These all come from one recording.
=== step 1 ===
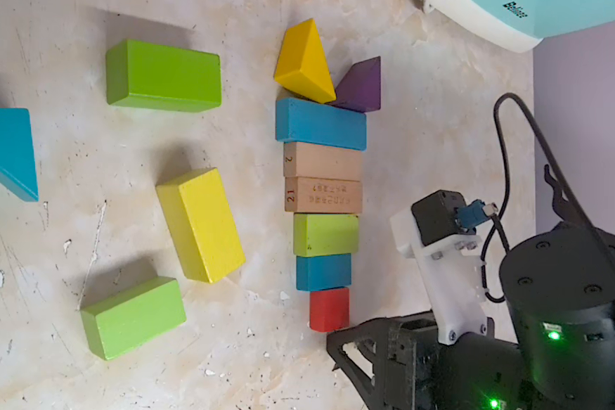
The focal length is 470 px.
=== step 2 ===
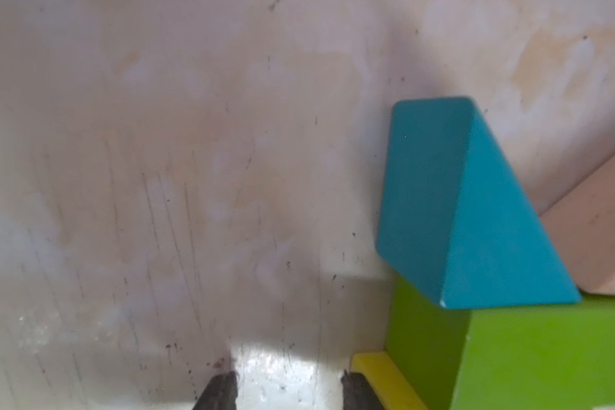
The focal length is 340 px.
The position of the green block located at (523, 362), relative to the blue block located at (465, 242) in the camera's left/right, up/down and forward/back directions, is 1.9 centimetres right, 2.8 centimetres down and 1.0 centimetres forward.
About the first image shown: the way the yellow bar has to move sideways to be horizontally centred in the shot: right.
